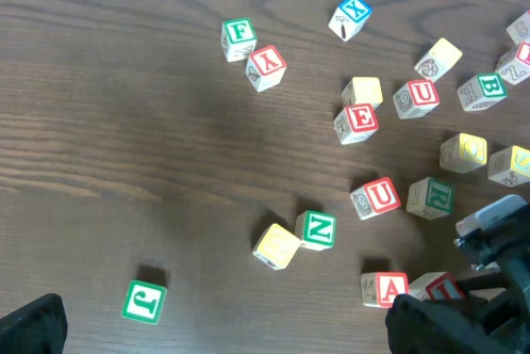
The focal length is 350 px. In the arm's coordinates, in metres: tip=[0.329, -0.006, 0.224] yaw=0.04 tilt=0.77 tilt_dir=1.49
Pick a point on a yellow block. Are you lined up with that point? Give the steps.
Yellow block: at (279, 243)
Going straight down, the gripper lands at: (194, 305)
Gap right in the image ≈ 0.073 m
Gap up in the image ≈ 0.052 m
Image right, in the arm's axes = (cos(yaw), sin(yaw)) = (cos(0.04), sin(0.04)) = (0.999, 0.040)
Image up, in the arm's axes = (-sin(yaw), cos(yaw)) = (-0.040, 0.999)
Move = gap right × image right + gap up × image up = 0.073 × (0.999, 0.040) + 0.052 × (-0.040, 0.999) = (0.071, 0.055) m
Target = tip + move = (0.329, -0.006) + (0.071, 0.055) = (0.400, 0.049) m
Length of the move = √(0.071² + 0.055²) = 0.090 m
Lined up (within 0.02 m)? 0.090 ≥ 0.02, so no
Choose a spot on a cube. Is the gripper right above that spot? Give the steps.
Cube: at (442, 57)
Going straight down, the gripper lands at: (194, 305)
Gap right in the image ≈ 0.267 m
Gap up in the image ≈ 0.264 m
Image right, in the arm's axes = (cos(yaw), sin(yaw)) = (cos(0.04), sin(0.04)) = (0.999, 0.040)
Image up, in the arm's axes = (-sin(yaw), cos(yaw)) = (-0.040, 0.999)
Move = gap right × image right + gap up × image up = 0.267 × (0.999, 0.040) + 0.264 × (-0.040, 0.999) = (0.256, 0.274) m
Target = tip + move = (0.329, -0.006) + (0.256, 0.274) = (0.585, 0.268) m
Length of the move = √(0.256² + 0.274²) = 0.375 m
Lined up (within 0.02 m)? 0.375 ≥ 0.02, so no
